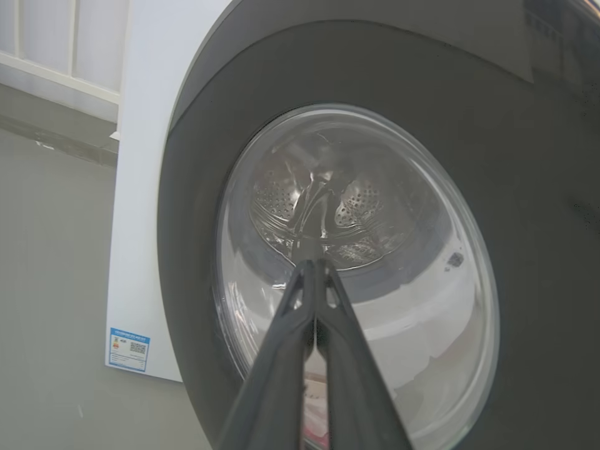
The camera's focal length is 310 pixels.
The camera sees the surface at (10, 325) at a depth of 57cm.
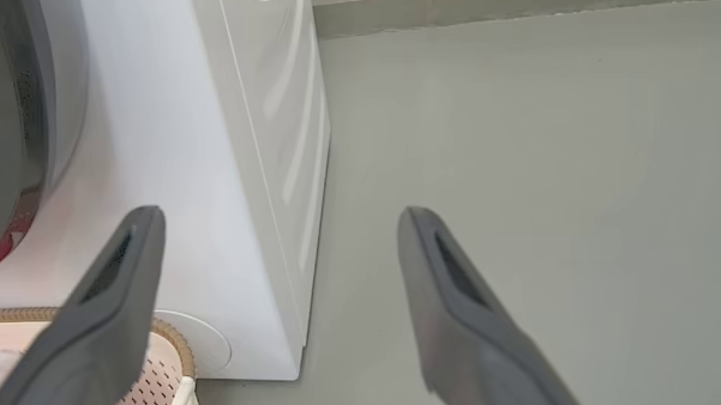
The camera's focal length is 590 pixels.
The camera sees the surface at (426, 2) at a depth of 118cm.
